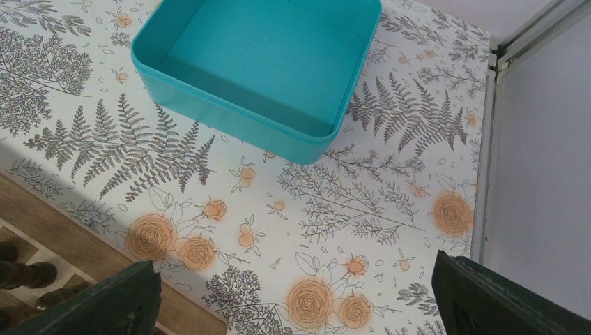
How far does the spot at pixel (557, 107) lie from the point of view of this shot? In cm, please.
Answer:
33.0
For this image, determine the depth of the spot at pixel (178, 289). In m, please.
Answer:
0.241
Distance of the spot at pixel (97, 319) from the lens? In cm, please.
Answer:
6.9
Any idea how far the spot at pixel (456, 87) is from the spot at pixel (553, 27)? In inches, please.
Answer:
5.6
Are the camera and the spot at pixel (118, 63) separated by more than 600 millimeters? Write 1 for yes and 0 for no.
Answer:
0
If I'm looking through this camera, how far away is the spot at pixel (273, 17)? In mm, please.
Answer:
340
